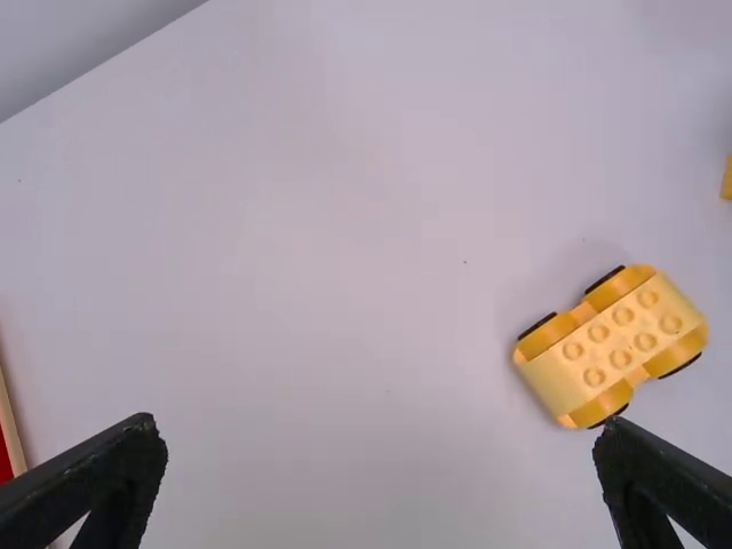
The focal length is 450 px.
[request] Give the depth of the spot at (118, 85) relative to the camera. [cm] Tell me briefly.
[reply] The scene depth at the spot at (118, 85) is 37.1 centimeters.
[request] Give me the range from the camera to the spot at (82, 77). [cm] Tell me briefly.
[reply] The scene depth at the spot at (82, 77) is 37.9 centimeters.
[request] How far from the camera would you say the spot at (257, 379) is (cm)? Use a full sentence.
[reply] The camera is separated from the spot at (257, 379) by 28.4 centimeters.
